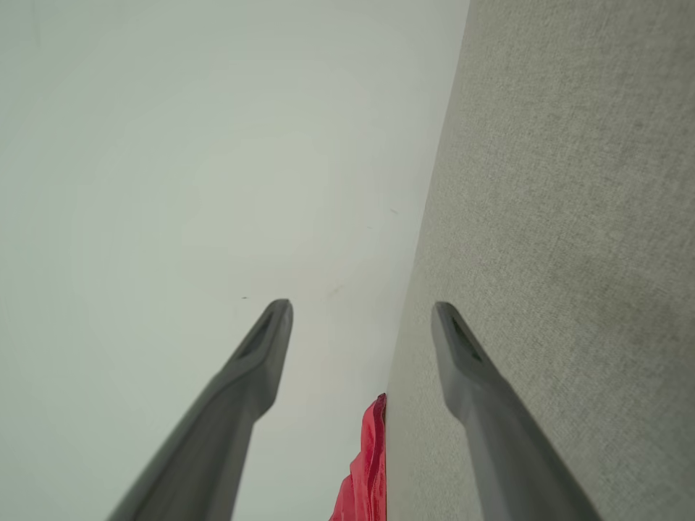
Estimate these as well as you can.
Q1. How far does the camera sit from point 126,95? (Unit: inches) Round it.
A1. approximately 19 inches

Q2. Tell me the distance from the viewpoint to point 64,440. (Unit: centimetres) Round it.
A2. approximately 72 centimetres

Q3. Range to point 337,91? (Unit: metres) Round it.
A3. approximately 0.48 metres

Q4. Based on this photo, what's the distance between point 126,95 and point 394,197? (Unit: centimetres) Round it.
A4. approximately 39 centimetres

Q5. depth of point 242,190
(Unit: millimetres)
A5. approximately 540 millimetres

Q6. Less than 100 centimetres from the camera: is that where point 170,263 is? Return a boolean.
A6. true

